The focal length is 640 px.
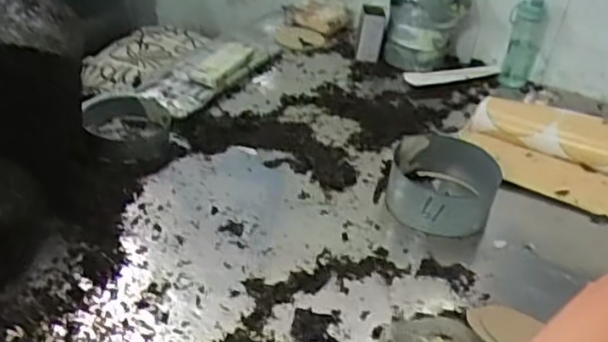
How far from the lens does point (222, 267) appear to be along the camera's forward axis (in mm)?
985

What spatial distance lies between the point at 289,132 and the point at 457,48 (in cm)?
70.1

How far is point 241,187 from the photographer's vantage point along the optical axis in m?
1.155

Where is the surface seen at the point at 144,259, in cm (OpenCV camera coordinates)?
(-24.7, 13.7, 98.7)

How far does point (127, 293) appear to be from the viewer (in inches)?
36.16

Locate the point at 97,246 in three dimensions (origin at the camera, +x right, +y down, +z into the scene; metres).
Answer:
(-0.321, 0.118, 0.994)

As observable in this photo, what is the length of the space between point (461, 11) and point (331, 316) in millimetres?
1130

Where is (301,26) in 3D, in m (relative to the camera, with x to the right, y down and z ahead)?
(-0.006, -0.430, 1.901)

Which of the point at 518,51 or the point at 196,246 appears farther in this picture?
the point at 518,51

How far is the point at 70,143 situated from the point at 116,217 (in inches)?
6.85

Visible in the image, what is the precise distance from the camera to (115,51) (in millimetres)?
1839

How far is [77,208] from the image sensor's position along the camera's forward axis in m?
1.051

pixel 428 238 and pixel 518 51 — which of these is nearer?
pixel 428 238

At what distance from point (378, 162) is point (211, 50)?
0.612m

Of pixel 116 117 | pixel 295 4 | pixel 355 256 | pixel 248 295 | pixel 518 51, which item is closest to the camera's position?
pixel 248 295

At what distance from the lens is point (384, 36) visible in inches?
70.10

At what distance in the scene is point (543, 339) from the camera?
37.9 cm

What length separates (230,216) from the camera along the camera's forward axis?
43.32 inches

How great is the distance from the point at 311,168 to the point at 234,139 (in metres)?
0.169

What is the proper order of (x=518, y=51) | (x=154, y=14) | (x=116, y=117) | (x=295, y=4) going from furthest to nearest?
(x=154, y=14) > (x=295, y=4) > (x=518, y=51) > (x=116, y=117)

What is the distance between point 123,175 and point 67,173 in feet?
0.393

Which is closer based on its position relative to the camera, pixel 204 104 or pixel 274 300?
pixel 274 300

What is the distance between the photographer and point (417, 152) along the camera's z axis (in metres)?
1.242
